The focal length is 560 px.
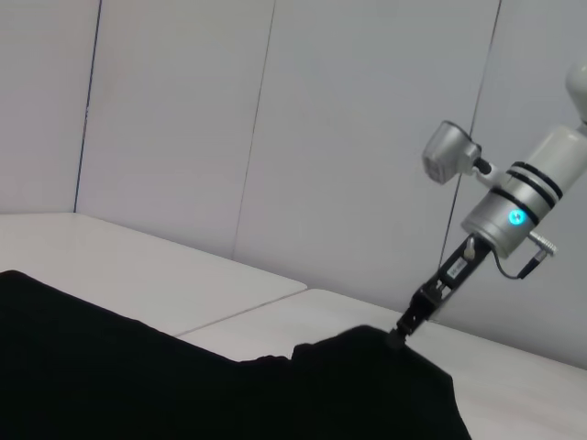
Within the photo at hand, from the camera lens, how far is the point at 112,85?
1.083m

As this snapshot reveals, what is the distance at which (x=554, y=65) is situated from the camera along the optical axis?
75.8 centimetres

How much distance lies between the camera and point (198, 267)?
90.7 cm

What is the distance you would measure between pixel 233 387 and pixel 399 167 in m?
0.479

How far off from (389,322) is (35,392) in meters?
0.498

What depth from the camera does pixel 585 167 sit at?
1.686 ft

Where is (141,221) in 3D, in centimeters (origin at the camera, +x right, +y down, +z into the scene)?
(-28.4, -0.3, 109.1)

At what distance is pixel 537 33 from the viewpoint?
76.3 cm

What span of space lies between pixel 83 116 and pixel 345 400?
825 mm

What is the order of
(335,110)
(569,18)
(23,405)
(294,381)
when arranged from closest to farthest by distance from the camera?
(23,405) < (294,381) < (569,18) < (335,110)

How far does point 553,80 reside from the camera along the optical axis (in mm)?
759

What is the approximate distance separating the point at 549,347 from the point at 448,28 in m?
0.476

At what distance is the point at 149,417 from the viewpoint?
1.443ft

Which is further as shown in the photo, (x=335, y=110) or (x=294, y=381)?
(x=335, y=110)

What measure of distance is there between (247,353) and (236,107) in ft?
1.681

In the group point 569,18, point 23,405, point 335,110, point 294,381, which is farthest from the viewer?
point 335,110

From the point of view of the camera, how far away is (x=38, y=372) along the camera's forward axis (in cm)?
48.2

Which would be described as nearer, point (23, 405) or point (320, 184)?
point (23, 405)

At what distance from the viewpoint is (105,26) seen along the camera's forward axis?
1.070 metres

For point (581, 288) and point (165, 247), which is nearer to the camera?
point (581, 288)

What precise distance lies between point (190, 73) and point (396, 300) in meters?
0.541

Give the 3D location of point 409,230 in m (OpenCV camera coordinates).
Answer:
(0.189, 0.012, 0.864)

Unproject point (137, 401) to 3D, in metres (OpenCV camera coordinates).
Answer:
(-0.123, 0.147, 0.462)
